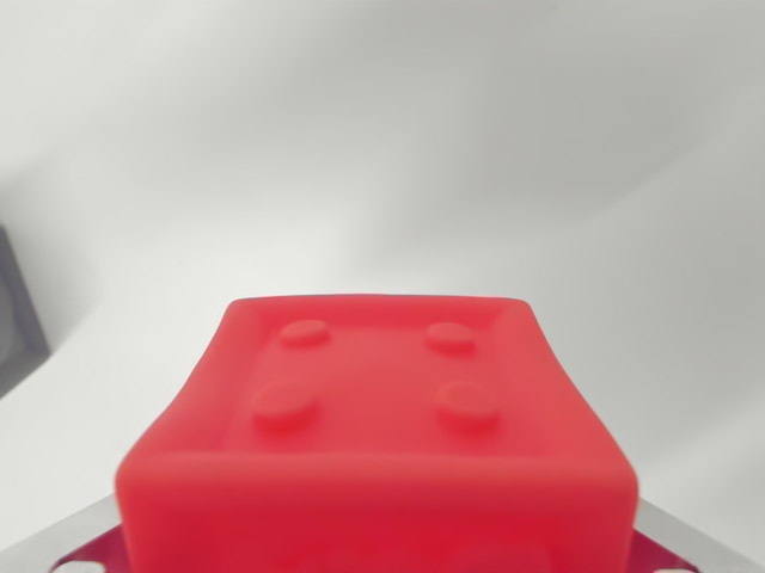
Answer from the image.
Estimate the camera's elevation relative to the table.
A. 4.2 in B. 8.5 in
B. 8.5 in

